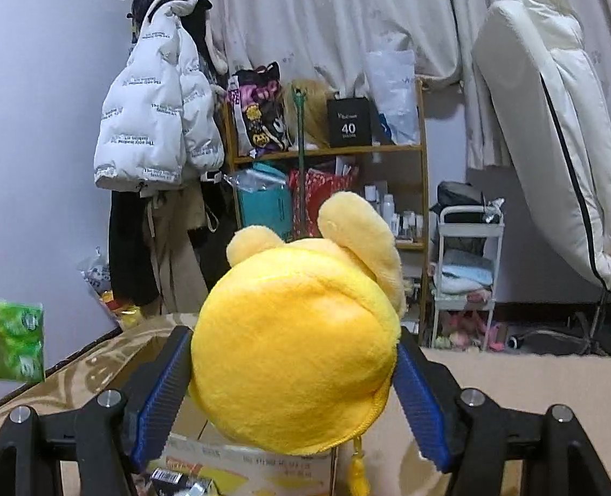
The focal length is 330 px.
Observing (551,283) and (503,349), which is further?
(551,283)

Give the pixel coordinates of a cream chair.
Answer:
[578, 140]

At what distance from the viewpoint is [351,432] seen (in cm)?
9.8

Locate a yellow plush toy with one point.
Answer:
(298, 350)

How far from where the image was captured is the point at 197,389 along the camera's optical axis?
9.7 cm

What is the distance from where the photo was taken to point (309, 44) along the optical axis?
3.817 ft

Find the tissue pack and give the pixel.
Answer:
(7, 334)

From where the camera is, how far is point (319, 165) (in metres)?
1.12

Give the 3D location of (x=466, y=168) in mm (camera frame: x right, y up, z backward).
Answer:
(641, 312, -1183)

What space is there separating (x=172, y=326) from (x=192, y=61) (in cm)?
93.0

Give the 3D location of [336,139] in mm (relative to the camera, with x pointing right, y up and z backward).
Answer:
(107, 365, -1075)

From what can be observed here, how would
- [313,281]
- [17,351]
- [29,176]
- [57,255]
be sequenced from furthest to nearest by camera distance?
1. [57,255]
2. [29,176]
3. [17,351]
4. [313,281]

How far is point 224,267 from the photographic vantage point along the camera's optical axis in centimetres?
135.9

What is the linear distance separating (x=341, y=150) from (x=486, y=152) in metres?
0.51

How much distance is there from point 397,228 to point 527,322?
77.1 cm

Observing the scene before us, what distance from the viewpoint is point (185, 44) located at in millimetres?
1009

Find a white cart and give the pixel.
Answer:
(465, 275)

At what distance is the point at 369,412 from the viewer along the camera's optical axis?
0.319 feet

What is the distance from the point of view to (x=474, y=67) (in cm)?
93.8

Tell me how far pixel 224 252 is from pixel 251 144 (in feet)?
1.54

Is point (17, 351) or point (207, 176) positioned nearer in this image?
point (17, 351)
